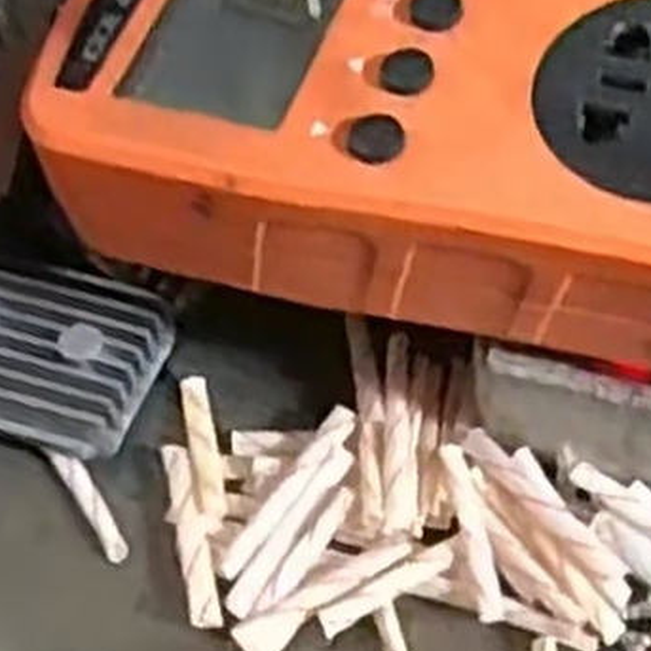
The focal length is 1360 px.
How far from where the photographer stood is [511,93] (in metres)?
0.206

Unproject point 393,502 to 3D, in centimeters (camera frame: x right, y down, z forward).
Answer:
(1.2, 3.1, 23.5)

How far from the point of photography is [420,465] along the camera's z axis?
240 millimetres

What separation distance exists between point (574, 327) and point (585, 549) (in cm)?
4.3

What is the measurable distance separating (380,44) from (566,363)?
0.192 ft

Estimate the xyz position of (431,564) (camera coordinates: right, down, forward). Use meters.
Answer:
(0.018, 0.041, 0.233)

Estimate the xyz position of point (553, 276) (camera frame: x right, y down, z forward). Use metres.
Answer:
(0.033, -0.007, 0.198)

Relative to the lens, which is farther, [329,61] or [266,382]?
[266,382]

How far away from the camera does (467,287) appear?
0.678 feet

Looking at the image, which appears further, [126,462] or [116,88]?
[126,462]

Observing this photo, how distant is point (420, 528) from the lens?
9.21 inches

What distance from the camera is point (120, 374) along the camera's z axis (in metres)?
0.253

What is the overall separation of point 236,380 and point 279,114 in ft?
0.233

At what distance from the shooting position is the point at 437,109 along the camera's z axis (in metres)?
0.206

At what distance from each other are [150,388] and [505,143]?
9.4cm

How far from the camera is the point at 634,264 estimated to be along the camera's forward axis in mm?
190

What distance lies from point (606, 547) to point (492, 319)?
47 mm

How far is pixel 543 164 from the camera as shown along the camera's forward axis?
197mm

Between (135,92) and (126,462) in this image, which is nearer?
(135,92)

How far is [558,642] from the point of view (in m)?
0.223
